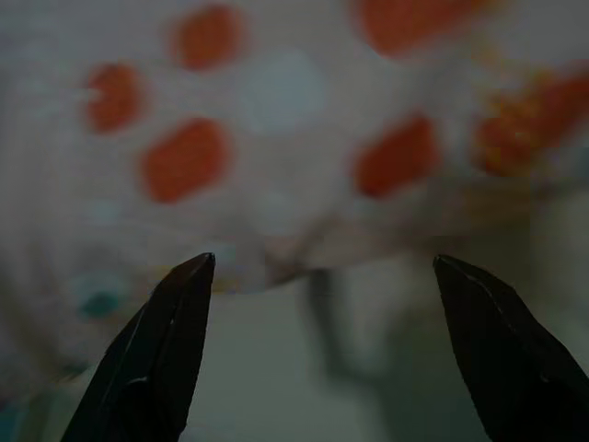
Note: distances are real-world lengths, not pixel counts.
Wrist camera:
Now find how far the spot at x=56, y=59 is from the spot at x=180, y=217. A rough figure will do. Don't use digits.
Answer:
three inches
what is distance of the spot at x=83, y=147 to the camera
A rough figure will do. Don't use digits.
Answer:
five inches
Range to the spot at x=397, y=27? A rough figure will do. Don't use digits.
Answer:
four inches
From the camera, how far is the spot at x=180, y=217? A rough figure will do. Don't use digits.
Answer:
five inches
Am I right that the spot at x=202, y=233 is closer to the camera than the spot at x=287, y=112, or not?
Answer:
no
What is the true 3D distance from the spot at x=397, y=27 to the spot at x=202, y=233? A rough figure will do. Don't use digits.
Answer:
four inches
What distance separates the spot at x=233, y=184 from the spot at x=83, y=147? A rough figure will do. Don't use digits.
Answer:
two inches
